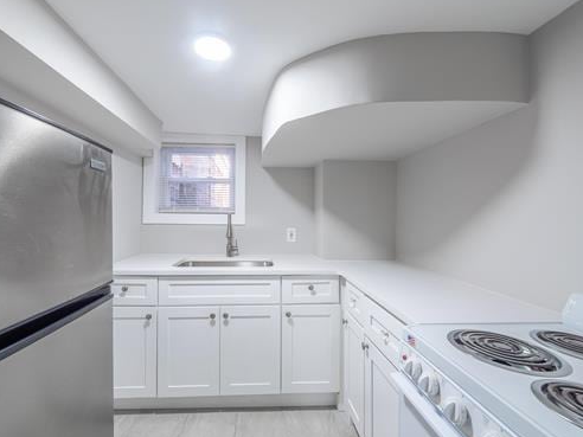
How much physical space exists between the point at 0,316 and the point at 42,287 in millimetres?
111

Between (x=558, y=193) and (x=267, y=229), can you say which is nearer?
(x=558, y=193)

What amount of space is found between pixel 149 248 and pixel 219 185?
33.0 inches

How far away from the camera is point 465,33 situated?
1.20 metres

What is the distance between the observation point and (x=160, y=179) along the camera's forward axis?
240 cm

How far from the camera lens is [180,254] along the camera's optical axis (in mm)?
2376

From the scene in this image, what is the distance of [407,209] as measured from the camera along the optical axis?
217 cm

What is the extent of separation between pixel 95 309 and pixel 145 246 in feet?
5.65

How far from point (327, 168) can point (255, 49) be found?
1176 millimetres

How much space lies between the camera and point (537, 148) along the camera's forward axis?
46.9 inches

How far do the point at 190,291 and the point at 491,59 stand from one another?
6.37 feet

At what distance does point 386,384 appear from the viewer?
120 centimetres

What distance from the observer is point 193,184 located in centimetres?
247

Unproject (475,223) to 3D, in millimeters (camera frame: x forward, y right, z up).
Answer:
(1484, 937, -26)

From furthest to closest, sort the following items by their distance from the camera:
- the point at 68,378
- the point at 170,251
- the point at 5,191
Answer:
1. the point at 170,251
2. the point at 68,378
3. the point at 5,191

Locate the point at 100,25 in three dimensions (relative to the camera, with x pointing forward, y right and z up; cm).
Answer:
(107, -79, 79)

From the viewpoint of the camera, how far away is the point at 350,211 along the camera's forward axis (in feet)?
7.51

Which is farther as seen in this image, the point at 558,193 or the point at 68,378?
the point at 558,193

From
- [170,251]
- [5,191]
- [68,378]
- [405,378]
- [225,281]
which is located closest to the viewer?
[5,191]

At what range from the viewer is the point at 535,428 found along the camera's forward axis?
0.52m

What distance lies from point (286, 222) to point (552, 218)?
68.9 inches

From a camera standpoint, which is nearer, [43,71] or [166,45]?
[43,71]

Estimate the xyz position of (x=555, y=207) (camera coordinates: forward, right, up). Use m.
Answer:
(1.11, 0.99, 0.04)
